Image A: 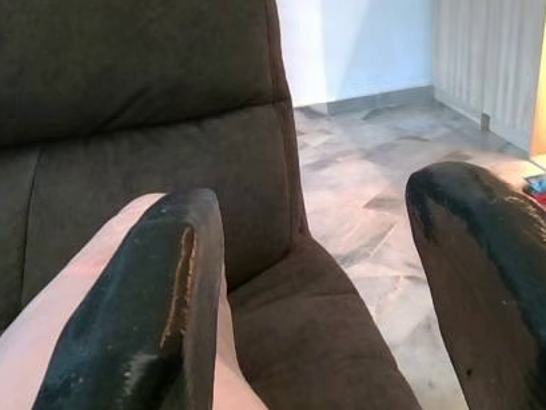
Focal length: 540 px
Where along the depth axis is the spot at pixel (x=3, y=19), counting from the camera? 514 millimetres
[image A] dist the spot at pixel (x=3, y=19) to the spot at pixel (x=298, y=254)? 404 millimetres
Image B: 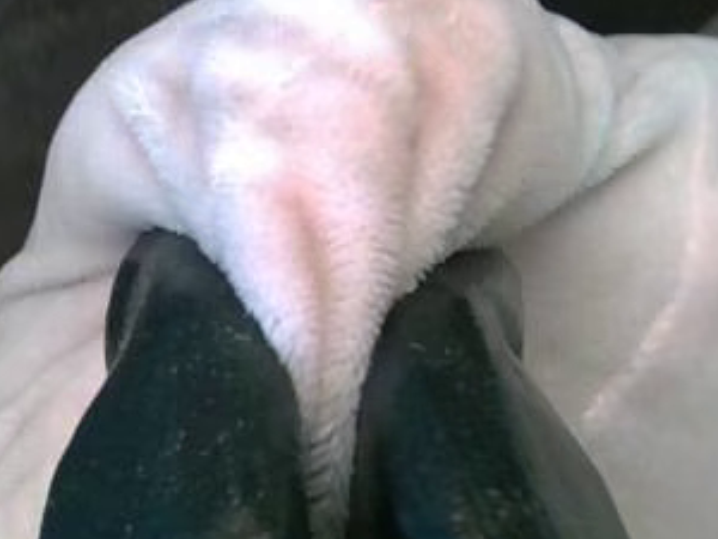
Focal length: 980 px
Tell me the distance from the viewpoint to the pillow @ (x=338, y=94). 76 millimetres
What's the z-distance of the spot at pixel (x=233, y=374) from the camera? 65 millimetres
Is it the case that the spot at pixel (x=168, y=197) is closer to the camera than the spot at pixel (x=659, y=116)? Yes
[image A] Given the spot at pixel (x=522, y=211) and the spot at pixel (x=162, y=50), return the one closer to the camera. The spot at pixel (x=522, y=211)
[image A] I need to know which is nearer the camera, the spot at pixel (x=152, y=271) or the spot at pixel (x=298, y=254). The spot at pixel (x=152, y=271)
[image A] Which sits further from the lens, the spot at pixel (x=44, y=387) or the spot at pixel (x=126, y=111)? The spot at pixel (x=126, y=111)
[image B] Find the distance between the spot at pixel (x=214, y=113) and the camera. 78 millimetres
